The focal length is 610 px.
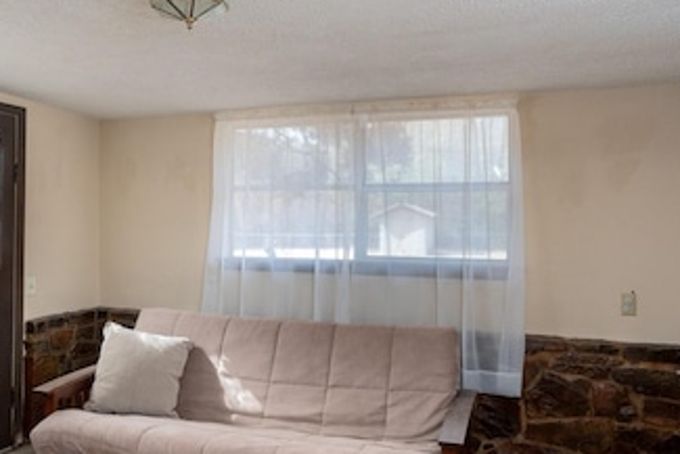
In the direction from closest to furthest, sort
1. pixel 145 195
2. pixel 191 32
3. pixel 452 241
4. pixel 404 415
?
pixel 191 32, pixel 404 415, pixel 452 241, pixel 145 195

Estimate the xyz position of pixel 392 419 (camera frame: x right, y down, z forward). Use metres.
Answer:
(0.25, 0.97, 3.05)

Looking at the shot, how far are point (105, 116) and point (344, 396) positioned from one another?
8.54ft

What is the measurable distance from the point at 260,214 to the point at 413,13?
1.88 metres

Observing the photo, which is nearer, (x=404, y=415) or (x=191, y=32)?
(x=191, y=32)

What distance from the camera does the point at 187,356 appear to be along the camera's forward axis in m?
3.33

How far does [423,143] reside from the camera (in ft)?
12.1

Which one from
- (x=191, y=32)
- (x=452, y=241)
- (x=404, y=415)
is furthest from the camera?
(x=452, y=241)

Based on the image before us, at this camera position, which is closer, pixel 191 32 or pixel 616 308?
pixel 191 32

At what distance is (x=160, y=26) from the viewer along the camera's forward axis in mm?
2392

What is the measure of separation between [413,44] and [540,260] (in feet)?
5.17

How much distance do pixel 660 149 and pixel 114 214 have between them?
3.50 meters

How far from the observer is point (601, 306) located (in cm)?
356

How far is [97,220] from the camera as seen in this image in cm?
434

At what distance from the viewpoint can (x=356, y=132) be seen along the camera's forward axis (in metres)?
3.77

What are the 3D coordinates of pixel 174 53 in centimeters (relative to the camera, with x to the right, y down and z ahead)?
(-77, -80, 276)

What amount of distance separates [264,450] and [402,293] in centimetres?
141

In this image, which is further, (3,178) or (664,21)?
(3,178)

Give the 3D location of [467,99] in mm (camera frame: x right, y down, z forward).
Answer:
(719, -735, 3649)

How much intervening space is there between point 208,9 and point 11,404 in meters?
2.85

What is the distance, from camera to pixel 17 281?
3.56m

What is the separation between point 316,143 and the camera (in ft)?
12.6

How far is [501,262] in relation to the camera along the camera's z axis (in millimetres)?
3573
